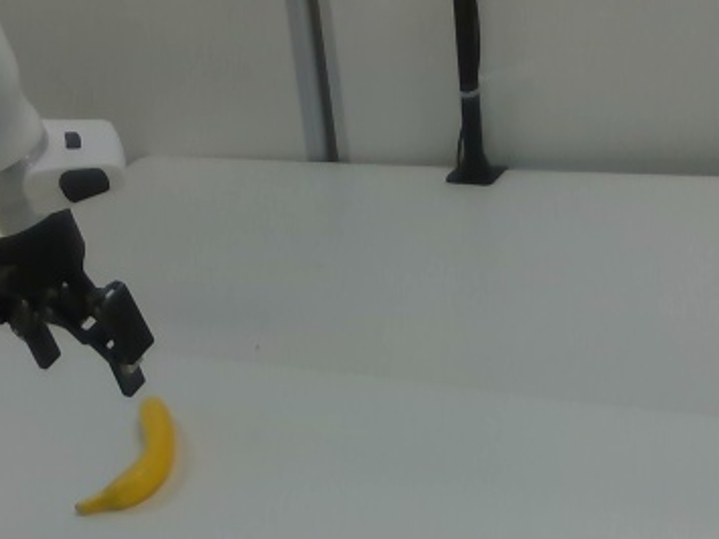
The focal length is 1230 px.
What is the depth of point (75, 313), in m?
0.906
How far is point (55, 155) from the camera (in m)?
0.827
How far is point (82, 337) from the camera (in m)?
0.914
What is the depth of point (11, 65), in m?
0.789
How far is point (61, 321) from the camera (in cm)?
91.2
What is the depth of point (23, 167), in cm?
81.3
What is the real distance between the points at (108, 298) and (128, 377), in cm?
8.2
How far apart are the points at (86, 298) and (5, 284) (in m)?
0.058
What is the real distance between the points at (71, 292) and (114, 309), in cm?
3.4
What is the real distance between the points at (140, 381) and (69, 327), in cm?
7.3
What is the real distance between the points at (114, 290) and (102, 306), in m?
0.018
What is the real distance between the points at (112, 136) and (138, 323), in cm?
13.6
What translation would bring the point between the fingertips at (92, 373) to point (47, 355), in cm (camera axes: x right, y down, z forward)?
-3.9, -1.6, 1.6
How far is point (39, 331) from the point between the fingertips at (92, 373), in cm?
5.5
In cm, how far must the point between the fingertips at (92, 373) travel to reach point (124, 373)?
5.6
